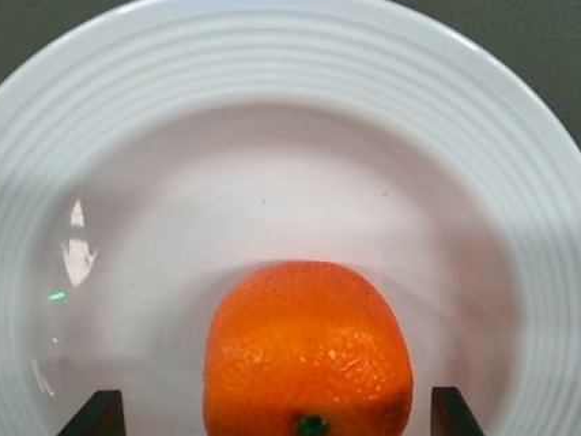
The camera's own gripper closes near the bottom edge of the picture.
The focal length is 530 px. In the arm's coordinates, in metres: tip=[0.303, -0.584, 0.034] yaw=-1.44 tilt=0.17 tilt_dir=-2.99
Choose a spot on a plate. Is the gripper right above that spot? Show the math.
Plate: at (268, 42)
Spot straight below the gripper: (279, 423)
Gap right in the image ≈ 0.000 m
Gap up in the image ≈ 0.113 m
Image right, in the arm's axes = (cos(yaw), sin(yaw)) = (cos(-1.44), sin(-1.44)) = (0.130, -0.991)
Image up, in the arm's axes = (-sin(yaw), cos(yaw)) = (0.991, 0.130)
Move = gap right × image right + gap up × image up = 0.000 × (0.130, -0.991) + 0.113 × (0.991, 0.130) = (0.112, 0.015) m
Goal = tip + move = (0.303, -0.584) + (0.112, 0.015) = (0.415, -0.569) m
Length of the move = √(0.112² + 0.015²) = 0.113 m
Lined up (within 0.02 m)? 0.113 ≥ 0.02, so no
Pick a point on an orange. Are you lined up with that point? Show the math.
Orange: at (308, 393)
Spot straight below the gripper: (279, 423)
Gap right in the image ≈ 0.009 m
Gap up in the image ≈ 0.026 m
Image right, in the arm's axes = (cos(yaw), sin(yaw)) = (cos(-1.44), sin(-1.44)) = (0.130, -0.991)
Image up, in the arm's axes = (-sin(yaw), cos(yaw)) = (0.991, 0.130)
Move = gap right × image right + gap up × image up = 0.009 × (0.130, -0.991) + 0.026 × (0.991, 0.130) = (0.027, -0.006) m
Goal = tip + move = (0.303, -0.584) + (0.027, -0.006) = (0.330, -0.590) m
Length of the move = √(0.027² + (-0.006)²) = 0.028 m
Lined up (within 0.02 m)? 0.028 ≥ 0.02, so no
